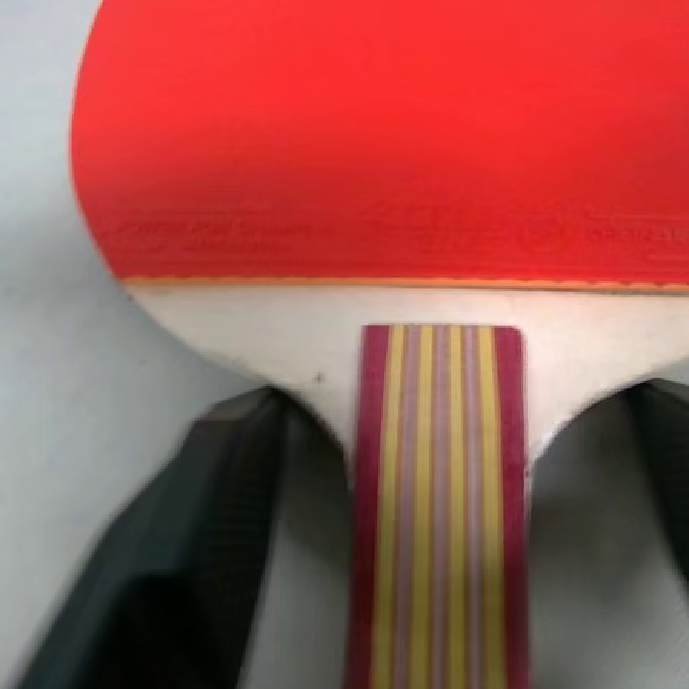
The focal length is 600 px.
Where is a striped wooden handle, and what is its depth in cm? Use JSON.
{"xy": [436, 488], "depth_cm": 7.8}
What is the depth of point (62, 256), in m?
0.118
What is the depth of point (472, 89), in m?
0.102
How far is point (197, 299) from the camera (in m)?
0.096
